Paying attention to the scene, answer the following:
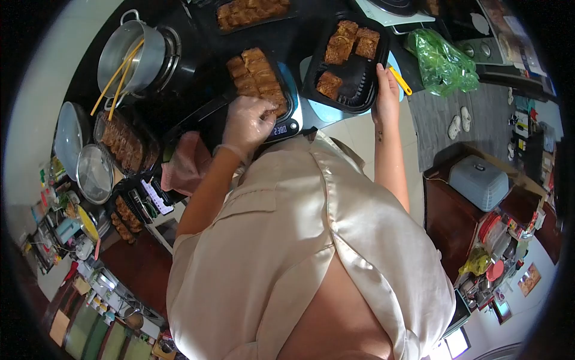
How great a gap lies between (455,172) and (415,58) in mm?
1085

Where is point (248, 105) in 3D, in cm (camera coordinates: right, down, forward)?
(-7.2, -15.0, 32.6)

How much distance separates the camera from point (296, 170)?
235 millimetres

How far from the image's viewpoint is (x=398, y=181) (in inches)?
12.79

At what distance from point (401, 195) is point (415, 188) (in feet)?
5.155

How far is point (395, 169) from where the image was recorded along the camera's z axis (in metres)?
0.320

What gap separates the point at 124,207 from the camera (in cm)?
57.4

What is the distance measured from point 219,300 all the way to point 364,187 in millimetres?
204

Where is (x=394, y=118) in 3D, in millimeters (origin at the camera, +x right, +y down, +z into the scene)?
(203, -124, 290)

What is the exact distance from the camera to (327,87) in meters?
0.294

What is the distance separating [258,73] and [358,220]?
360 mm

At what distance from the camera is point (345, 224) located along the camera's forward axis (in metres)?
0.196

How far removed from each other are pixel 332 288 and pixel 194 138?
0.438m

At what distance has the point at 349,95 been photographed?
32.0 cm

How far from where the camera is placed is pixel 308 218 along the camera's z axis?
7.65 inches

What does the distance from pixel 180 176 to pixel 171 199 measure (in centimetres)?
14.1

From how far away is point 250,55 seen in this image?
344 millimetres

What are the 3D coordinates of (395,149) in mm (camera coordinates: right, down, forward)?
(213, -68, 313)
